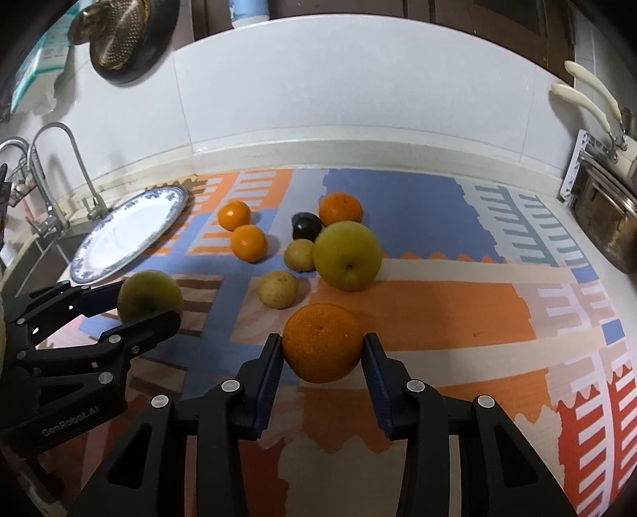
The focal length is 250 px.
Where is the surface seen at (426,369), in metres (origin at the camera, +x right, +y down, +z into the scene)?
(0.065, 0.060, 0.135)

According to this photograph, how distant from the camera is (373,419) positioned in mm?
117

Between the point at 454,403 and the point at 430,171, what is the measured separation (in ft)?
1.169

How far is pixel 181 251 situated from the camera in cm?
22.8

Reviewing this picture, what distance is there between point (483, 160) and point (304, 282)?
1.161 feet

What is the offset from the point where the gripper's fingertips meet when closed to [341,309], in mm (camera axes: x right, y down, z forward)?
(8, -19, -11)

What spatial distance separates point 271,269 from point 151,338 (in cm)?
11.4

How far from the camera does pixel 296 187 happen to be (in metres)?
0.301

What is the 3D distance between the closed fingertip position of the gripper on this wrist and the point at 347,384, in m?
0.032

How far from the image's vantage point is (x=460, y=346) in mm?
143

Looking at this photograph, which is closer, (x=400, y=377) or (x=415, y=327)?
(x=400, y=377)

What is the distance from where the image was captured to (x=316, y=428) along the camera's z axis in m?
0.116

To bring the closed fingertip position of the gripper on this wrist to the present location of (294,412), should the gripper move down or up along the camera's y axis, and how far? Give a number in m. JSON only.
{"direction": "down", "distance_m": 0.042}

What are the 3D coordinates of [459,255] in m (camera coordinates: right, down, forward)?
(0.128, -0.017, 0.204)

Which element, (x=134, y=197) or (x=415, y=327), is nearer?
(x=415, y=327)

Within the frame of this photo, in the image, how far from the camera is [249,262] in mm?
209

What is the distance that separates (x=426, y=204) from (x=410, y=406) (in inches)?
9.80

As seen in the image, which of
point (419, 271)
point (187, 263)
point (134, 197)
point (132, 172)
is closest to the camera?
point (419, 271)

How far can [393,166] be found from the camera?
34.2 centimetres

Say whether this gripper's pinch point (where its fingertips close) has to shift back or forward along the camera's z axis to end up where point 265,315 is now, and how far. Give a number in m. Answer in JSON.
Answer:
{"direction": "forward", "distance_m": 0.041}

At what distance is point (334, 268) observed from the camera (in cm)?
16.1

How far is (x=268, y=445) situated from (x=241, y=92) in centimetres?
41.7

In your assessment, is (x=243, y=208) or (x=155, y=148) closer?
(x=243, y=208)

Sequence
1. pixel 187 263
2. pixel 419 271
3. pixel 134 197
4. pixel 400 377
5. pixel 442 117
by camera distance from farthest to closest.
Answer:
1. pixel 134 197
2. pixel 442 117
3. pixel 187 263
4. pixel 419 271
5. pixel 400 377

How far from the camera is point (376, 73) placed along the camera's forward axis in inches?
9.89

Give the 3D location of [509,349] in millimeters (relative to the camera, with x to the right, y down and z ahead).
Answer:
(137, 56, 135)

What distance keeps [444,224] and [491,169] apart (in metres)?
0.207
